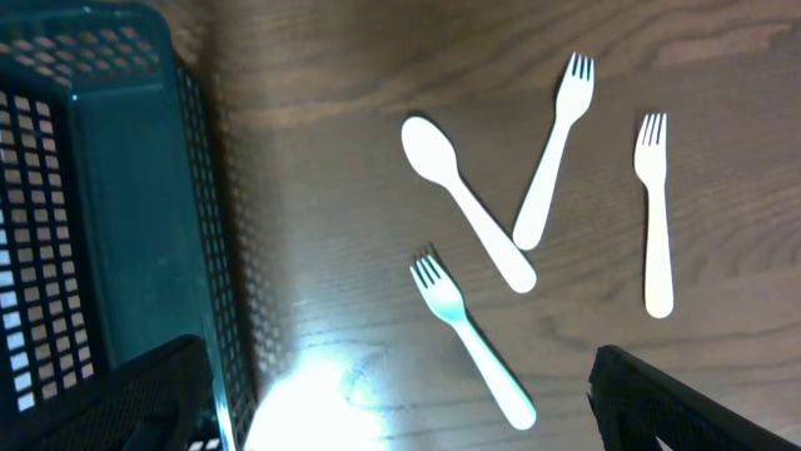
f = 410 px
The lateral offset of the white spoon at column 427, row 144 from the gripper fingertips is 22 millimeters to the right.
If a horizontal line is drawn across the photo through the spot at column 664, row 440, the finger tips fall above it.
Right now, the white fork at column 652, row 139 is 321 millimeters from the gripper tips.
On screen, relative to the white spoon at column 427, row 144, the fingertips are lower.
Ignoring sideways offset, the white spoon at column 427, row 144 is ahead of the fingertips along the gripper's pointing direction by 232 millimeters.
